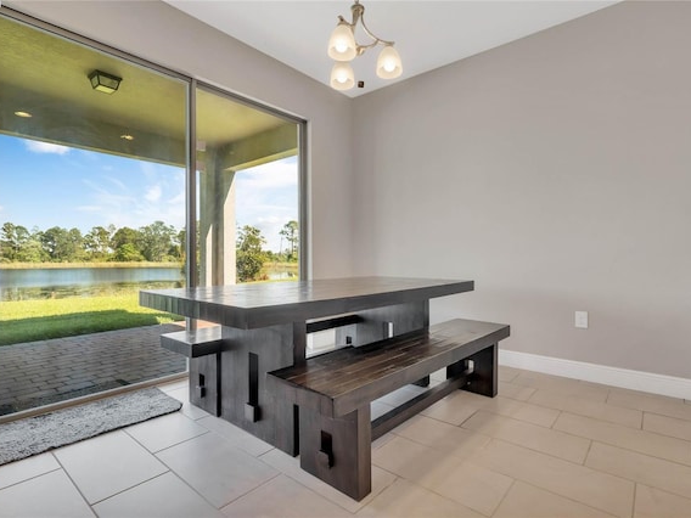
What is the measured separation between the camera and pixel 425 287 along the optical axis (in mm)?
2095

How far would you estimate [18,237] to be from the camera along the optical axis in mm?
2160

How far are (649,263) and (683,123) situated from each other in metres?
0.92

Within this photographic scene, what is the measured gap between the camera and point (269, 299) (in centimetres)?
156

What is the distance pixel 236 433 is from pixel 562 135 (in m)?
3.02

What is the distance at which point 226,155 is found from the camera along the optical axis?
3148 millimetres

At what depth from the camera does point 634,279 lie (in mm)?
2487

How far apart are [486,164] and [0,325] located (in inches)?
139

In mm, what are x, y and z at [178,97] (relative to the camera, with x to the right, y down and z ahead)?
(-1281, -1237, 2851)

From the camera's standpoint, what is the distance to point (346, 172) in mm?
4149

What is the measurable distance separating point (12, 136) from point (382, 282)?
7.64 feet

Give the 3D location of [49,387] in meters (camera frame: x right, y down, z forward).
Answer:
(-1.80, 0.78, 2.28)

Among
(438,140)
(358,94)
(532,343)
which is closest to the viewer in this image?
(532,343)

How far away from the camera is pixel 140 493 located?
1455mm

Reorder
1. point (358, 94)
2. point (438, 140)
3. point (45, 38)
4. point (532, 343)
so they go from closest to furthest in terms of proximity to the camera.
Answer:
point (45, 38) → point (532, 343) → point (438, 140) → point (358, 94)

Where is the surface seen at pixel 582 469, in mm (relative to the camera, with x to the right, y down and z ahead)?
(1020, 909, 1561)

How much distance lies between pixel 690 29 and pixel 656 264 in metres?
1.51

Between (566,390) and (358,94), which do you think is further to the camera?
(358,94)

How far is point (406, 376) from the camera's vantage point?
1.59 metres

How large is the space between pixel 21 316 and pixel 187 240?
3.49ft

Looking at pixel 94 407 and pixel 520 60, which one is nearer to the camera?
pixel 94 407

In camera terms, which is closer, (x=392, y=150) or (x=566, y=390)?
(x=566, y=390)

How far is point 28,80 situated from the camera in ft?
7.18
